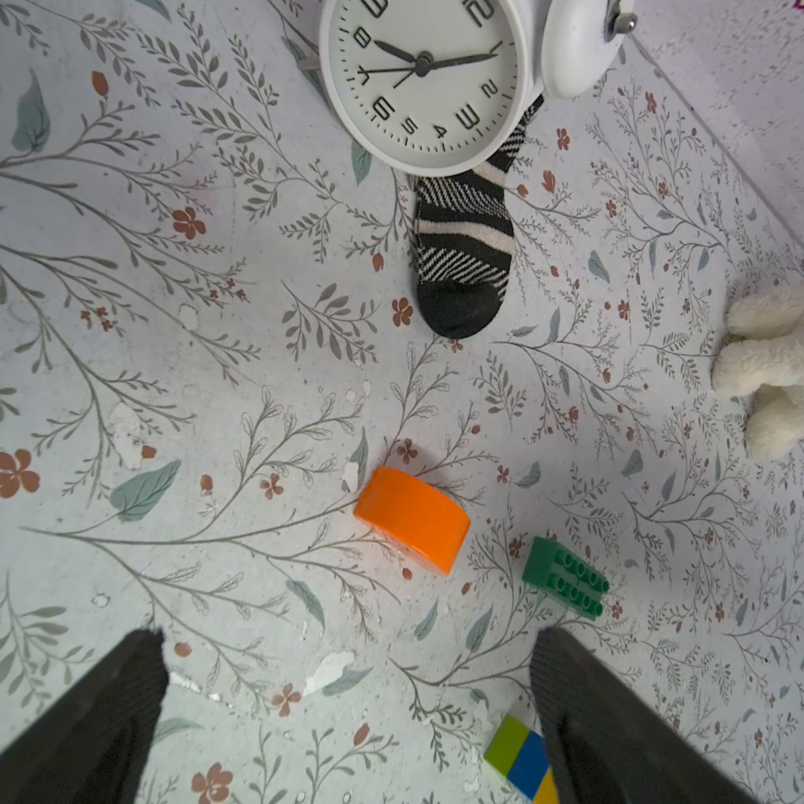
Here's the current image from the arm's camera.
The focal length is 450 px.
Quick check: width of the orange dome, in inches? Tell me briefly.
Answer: The true width of the orange dome is 1.3 inches.
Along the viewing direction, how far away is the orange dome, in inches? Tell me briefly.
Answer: The orange dome has a depth from the camera of 9.2 inches.
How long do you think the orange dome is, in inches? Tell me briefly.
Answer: The longest visible dimension of the orange dome is 2.4 inches.
